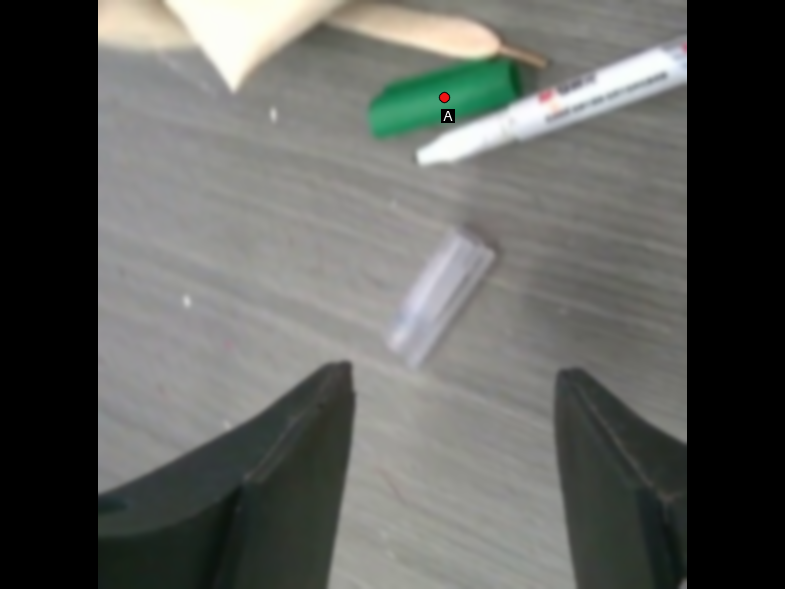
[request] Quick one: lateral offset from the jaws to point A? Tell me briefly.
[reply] Approximately 0.1 in to the left.
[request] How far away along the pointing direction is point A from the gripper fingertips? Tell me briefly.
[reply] Something like 3.0 in.
